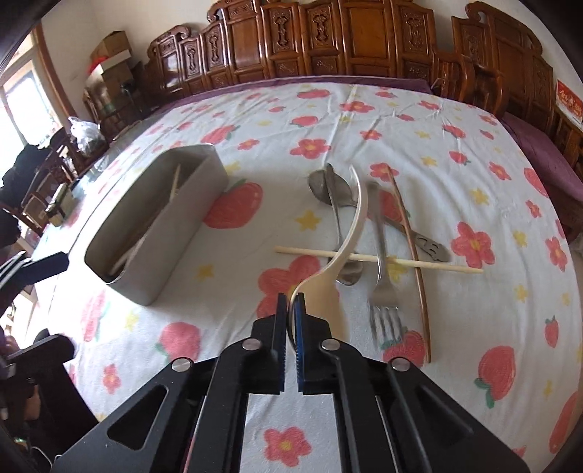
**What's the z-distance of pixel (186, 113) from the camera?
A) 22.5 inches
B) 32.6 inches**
A) 22.5 inches

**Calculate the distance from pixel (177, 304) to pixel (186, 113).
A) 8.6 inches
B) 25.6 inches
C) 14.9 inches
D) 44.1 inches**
B) 25.6 inches

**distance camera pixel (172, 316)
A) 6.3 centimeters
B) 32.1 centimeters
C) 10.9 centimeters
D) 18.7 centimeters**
D) 18.7 centimeters

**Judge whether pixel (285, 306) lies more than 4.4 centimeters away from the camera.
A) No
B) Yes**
B) Yes

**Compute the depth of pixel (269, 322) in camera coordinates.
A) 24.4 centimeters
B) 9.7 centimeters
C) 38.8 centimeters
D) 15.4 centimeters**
B) 9.7 centimeters

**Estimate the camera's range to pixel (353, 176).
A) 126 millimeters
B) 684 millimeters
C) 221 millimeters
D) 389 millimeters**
C) 221 millimeters

